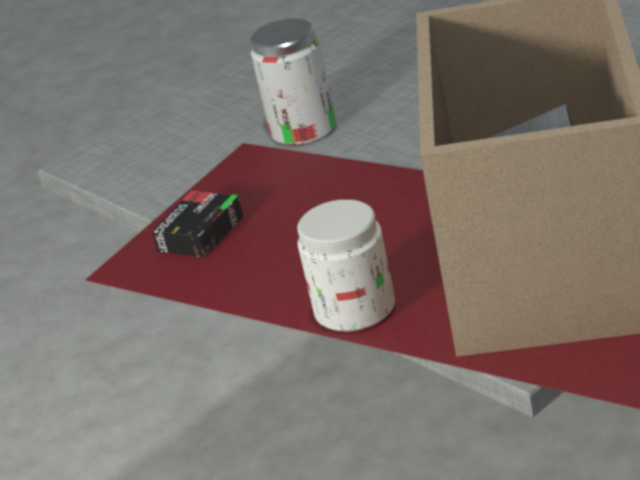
Give the 3D distance separating the jar at pixel (292, 81) and the box at pixel (197, 224).
0.8 ft
What depth would a depth sensor at the camera report for the box at pixel (197, 224)?
5.3 ft
What is the depth value of the jar at pixel (292, 81)?
5.7 ft
How much more distant from the viewpoint is the spot at pixel (482, 448) than the spot at pixel (585, 102)?
2.9 ft
What is the depth separation between the spot at pixel (481, 221) and the spot at pixel (635, 32), the farther of the two?
1.9 ft
How much farther into the scene does the spot at pixel (634, 29) lie than the spot at pixel (500, 334)?
1.7 ft
Estimate the camera's range to the spot at pixel (73, 191).
6.0 ft
